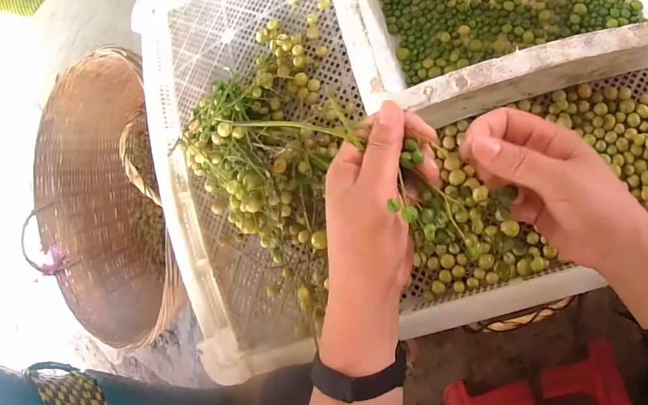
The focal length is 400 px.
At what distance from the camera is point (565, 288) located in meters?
0.312

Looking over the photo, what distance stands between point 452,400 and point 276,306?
578mm

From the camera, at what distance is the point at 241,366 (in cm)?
48.4

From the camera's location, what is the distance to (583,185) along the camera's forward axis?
0.193 m

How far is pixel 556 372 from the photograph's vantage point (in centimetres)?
64.2

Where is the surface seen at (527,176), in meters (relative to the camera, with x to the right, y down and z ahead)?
(0.114, -0.017, 0.208)

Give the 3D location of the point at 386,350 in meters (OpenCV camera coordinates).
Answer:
(0.040, 0.102, 0.262)

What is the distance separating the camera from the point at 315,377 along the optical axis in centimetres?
27.2

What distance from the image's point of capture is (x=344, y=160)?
25.6 centimetres

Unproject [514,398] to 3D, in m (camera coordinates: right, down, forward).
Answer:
(0.375, 0.408, 0.689)

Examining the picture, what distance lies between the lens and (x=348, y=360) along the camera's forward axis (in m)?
0.252

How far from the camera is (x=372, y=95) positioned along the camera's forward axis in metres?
0.326

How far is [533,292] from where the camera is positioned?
32.7cm
